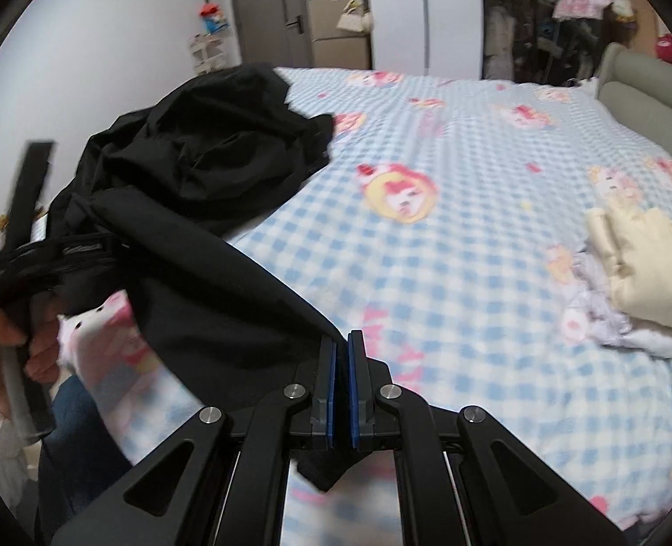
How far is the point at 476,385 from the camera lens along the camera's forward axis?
6.95 inches

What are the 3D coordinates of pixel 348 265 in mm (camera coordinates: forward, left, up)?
(273, -12, 8)

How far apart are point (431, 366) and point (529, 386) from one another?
9.0cm

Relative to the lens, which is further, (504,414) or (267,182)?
(267,182)

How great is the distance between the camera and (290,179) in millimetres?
358

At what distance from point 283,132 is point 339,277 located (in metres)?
0.241

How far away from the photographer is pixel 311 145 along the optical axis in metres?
0.403

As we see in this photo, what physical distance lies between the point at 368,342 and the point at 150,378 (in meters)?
0.204

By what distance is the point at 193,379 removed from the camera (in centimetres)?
17.5

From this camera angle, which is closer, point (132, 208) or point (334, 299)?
point (132, 208)

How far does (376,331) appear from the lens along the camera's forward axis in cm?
22.1

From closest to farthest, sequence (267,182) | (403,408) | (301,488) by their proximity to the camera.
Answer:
(403,408)
(301,488)
(267,182)

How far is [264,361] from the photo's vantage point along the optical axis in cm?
17.3

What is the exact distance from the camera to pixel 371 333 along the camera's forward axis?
22.0 cm

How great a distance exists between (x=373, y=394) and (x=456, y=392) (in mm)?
134

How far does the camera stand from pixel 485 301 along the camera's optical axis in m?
0.227

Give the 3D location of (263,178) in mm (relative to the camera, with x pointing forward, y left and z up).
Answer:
(322, 93, 120)

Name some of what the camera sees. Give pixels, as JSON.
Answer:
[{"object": "cream garment", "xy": [650, 268]}, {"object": "blue-and-white checked sheet", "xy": [473, 246]}, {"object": "grey headboard", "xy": [641, 92]}, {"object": "black garment", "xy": [200, 167]}]
